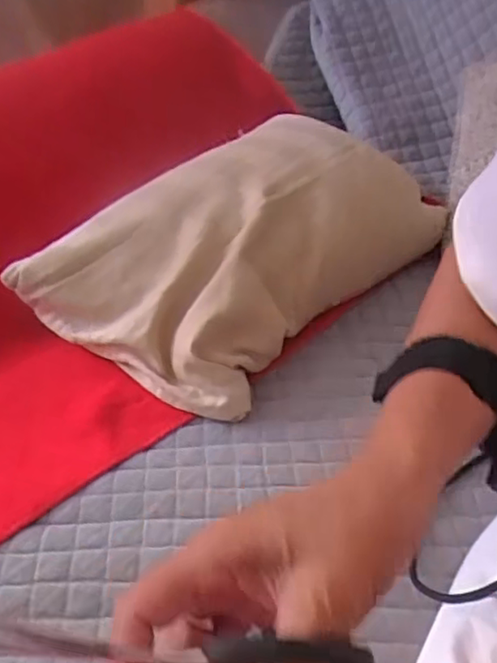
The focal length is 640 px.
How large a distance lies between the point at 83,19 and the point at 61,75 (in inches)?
13.66

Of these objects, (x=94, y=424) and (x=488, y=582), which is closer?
(x=488, y=582)

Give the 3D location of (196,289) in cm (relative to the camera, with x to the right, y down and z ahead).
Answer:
(-4.5, -3.6, 55.5)

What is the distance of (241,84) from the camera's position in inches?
34.48

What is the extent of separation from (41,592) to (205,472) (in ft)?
0.46

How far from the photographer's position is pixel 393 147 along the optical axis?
0.80 metres

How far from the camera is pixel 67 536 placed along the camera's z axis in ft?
1.45

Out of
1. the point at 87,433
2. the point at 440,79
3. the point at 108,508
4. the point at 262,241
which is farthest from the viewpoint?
the point at 440,79

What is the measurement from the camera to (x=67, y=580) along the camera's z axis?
42.2cm

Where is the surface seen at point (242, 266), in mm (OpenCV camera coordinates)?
(-5, -57, 553)

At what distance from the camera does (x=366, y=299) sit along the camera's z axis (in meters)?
0.63

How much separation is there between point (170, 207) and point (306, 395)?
0.759ft

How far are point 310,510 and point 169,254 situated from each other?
387 millimetres

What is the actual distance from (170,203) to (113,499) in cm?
30.0

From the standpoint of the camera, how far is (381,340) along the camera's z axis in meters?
0.61

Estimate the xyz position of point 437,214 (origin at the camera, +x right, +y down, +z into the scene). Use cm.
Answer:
(21.2, -13.1, 71.8)

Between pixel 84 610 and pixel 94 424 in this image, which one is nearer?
pixel 84 610

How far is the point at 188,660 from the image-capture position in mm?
216

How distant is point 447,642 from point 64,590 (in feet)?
0.79

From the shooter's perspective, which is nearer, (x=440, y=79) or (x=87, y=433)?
(x=87, y=433)

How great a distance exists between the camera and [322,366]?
57.6cm

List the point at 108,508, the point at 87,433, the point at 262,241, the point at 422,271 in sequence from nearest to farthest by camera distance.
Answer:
the point at 108,508
the point at 87,433
the point at 262,241
the point at 422,271

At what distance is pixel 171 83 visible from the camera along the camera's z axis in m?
0.90
